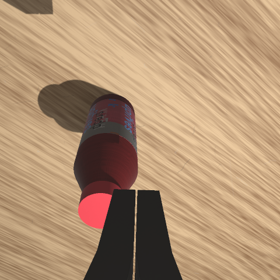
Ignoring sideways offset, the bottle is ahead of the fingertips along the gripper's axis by 3.9 inches.
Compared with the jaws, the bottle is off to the left.
